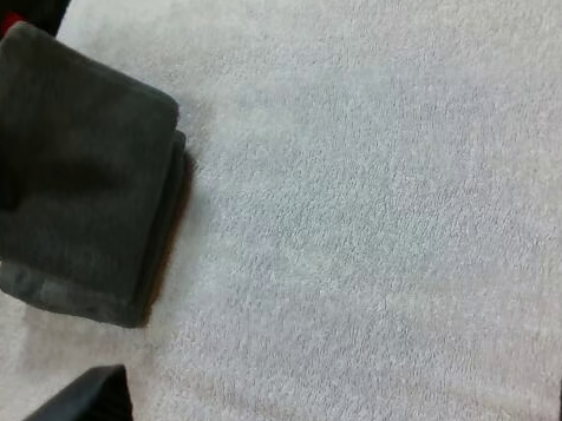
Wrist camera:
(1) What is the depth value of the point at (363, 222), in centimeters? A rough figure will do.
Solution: 48 centimeters.
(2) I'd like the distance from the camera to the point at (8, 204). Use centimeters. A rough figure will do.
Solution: 47 centimeters.
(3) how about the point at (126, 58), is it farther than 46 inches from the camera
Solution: Nope.
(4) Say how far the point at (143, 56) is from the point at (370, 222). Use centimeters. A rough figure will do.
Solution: 31 centimeters.
